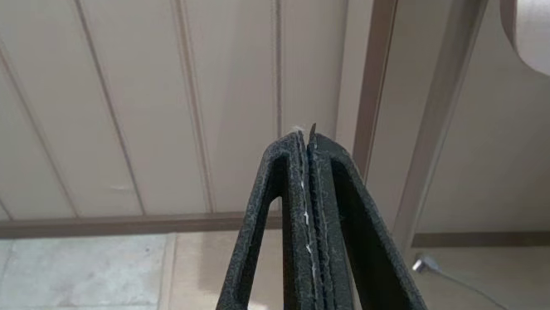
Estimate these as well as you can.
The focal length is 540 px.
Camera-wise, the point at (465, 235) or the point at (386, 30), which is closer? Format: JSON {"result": "point at (386, 30)"}
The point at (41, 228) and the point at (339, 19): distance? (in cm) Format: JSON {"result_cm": 64.3}
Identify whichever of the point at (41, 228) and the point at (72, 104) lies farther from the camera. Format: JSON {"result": "point at (41, 228)"}
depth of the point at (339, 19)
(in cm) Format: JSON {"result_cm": 66.9}
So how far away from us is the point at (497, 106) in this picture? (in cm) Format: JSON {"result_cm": 72.5}
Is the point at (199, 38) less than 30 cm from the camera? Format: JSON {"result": false}
